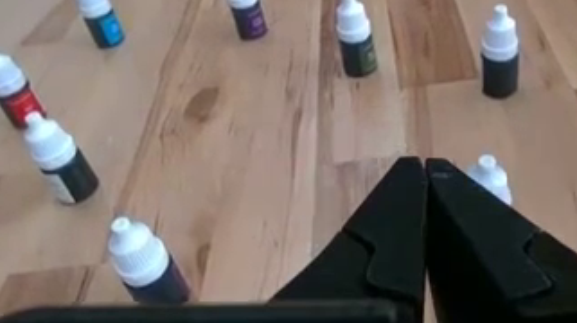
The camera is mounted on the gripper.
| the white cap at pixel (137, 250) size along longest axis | 2.5 centimetres. |
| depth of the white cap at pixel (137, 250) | 20.2 centimetres. |
